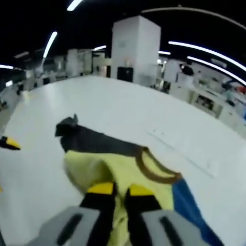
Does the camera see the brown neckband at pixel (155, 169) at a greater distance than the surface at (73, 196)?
yes
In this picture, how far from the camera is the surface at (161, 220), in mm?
42 millimeters
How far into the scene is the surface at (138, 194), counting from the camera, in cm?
8.1 centimeters
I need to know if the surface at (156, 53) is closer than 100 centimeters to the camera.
no
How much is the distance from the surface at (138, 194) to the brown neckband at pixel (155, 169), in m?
0.176 meters
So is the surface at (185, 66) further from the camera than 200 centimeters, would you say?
yes
